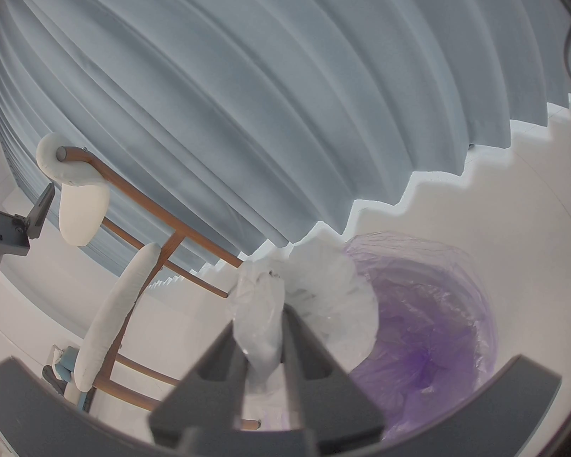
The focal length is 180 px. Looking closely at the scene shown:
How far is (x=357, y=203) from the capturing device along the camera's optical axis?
58.8 centimetres

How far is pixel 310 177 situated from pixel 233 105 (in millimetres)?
249

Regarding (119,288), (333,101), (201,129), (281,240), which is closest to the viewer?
(119,288)

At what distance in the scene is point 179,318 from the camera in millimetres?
914

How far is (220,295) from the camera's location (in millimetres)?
780

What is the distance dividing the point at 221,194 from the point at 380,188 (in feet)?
1.53

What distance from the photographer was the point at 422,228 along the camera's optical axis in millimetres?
406

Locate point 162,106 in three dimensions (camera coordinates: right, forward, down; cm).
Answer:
(-31.5, 34.8, -31.6)

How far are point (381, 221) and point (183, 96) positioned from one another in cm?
65.3

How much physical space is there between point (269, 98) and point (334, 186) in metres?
0.29

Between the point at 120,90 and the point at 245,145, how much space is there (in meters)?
0.40

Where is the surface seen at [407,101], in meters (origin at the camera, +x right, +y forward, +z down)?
(0.292, 0.327, -0.287)

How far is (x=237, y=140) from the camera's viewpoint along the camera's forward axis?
46.3cm

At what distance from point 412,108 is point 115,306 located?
0.73m

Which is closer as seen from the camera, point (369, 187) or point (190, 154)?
point (190, 154)

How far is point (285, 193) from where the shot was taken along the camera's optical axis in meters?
0.58

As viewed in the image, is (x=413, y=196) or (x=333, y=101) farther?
(x=413, y=196)

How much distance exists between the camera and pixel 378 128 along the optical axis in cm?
35.6

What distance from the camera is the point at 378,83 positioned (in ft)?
1.08

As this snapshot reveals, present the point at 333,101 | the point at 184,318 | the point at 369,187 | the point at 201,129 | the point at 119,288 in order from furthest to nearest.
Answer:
the point at 184,318 → the point at 369,187 → the point at 201,129 → the point at 333,101 → the point at 119,288

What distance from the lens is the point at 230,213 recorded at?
68.1 centimetres

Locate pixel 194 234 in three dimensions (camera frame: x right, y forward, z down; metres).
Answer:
(-0.225, 0.418, 0.017)

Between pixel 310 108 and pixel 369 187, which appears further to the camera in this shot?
pixel 369 187
